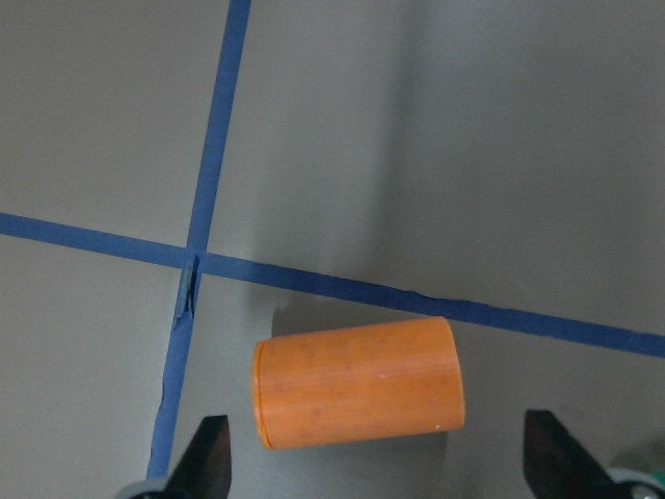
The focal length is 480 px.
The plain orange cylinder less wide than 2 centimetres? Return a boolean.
false
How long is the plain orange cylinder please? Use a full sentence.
The true length of the plain orange cylinder, not its pixel size, is 7.9 centimetres.
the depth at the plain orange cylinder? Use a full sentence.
From the viewpoint of this photo, the plain orange cylinder is 18.1 centimetres away.
